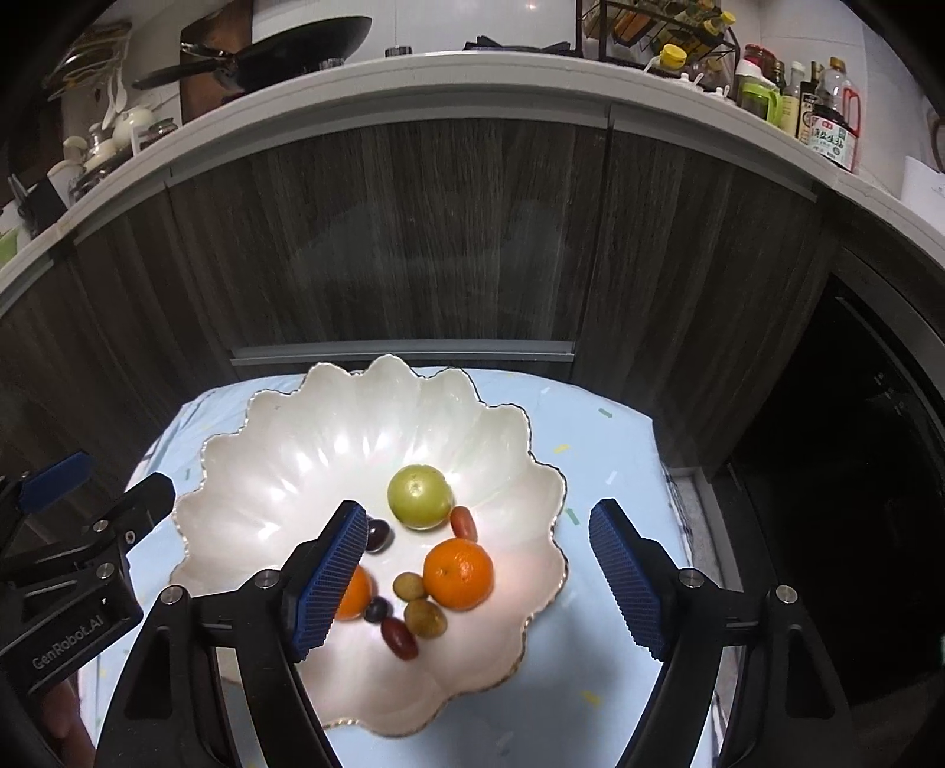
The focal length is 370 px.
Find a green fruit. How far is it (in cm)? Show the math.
Pixel: (418, 491)
Opposite edges: (404, 467), (434, 526)
Apparent size = sqrt((434 - 404)^2 + (526 - 467)^2) = 66 px
True size ≈ 4.8 cm
Depth = focal length * true size / apparent size = 370 * 4.8 / 66 = 26.9 cm
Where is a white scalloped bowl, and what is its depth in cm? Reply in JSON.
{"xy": [332, 441], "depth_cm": 30.6}
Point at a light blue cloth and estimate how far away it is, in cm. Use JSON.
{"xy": [572, 705], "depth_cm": 17.4}
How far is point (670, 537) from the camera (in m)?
0.249
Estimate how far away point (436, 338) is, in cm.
52.1
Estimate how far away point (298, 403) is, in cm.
29.5
